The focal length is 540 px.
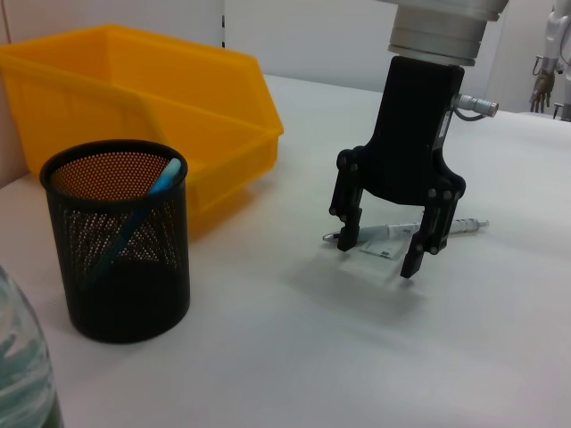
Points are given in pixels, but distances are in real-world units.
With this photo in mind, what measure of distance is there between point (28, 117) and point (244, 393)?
1.046ft

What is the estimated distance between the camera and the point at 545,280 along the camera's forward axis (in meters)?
0.422

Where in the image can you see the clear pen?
(454, 228)

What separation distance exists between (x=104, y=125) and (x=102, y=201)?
155 mm

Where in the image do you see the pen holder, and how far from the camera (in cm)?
(117, 254), 31.2 cm

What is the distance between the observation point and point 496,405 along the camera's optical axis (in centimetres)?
31.5

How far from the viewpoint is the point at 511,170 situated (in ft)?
1.933

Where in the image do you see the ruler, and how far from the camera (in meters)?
(379, 252), 0.443 meters

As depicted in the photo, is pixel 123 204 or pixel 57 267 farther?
pixel 57 267

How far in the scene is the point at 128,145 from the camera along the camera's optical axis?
357 millimetres

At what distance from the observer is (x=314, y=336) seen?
1.167 ft

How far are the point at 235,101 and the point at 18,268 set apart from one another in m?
0.233

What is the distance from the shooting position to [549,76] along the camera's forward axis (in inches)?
84.80

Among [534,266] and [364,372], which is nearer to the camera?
[364,372]

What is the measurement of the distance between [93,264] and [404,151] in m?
0.206

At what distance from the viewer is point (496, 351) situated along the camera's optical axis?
352 millimetres

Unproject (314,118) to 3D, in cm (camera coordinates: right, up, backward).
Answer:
(4.6, 12.7, -70.2)

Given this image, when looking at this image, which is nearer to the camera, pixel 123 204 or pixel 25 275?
pixel 123 204

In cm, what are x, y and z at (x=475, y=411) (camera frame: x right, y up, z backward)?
(11.1, -11.1, -31.1)

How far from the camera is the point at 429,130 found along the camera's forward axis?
343 millimetres
